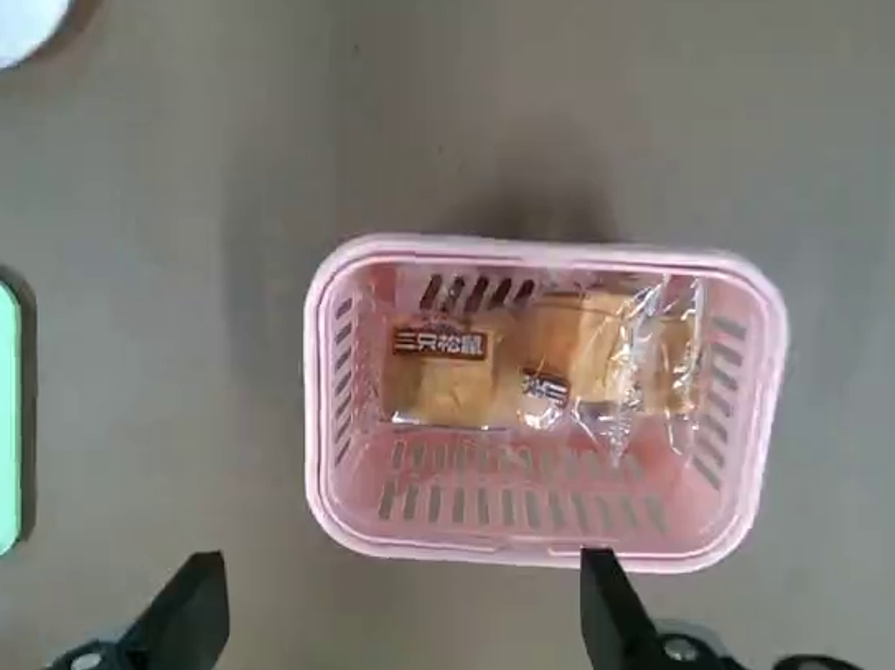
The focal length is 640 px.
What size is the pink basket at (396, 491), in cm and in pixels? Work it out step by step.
Real span ≈ 27.7 cm
Edge pixels: (305, 390), (771, 416)
Apparent span = sqrt((771 - 305)^2 + (416 - 390)^2) = 467 px
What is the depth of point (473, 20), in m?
0.464
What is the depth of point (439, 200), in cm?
49.6
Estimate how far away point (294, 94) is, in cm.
48.2
